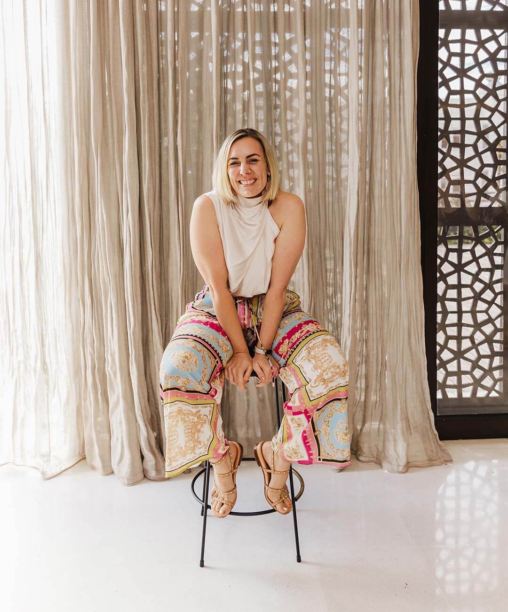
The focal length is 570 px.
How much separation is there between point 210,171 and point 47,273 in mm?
868

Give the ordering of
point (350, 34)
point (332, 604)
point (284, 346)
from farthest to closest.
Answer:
point (350, 34)
point (284, 346)
point (332, 604)

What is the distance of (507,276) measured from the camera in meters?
2.84

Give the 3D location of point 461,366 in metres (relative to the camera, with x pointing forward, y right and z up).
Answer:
(2.88, 1.05, -0.31)

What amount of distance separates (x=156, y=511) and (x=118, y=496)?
8.6 inches

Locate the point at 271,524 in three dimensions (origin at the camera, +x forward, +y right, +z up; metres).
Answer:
(2.17, 0.07, -0.83)

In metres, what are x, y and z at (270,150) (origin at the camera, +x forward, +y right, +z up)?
(2.13, 0.06, 0.58)

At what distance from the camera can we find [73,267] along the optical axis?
2.55 metres

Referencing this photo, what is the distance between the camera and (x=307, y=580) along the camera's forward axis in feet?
5.99

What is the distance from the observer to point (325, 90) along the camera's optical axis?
8.38 feet

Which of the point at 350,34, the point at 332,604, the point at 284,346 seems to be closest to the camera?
the point at 332,604

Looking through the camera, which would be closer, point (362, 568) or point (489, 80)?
point (362, 568)

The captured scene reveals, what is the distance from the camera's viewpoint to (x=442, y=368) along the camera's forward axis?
287cm

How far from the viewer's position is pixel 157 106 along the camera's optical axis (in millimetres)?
2492

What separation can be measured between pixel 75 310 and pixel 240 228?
3.09ft

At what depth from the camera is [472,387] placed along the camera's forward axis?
2.90 m

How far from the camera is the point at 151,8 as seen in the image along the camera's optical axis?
2424mm

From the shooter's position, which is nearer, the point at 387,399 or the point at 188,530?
the point at 188,530

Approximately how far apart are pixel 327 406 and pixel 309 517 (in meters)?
0.53

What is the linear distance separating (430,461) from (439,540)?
624 mm

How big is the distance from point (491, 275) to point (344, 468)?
3.93 ft

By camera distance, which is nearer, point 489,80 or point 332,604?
point 332,604

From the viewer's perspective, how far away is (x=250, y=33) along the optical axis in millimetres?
2455
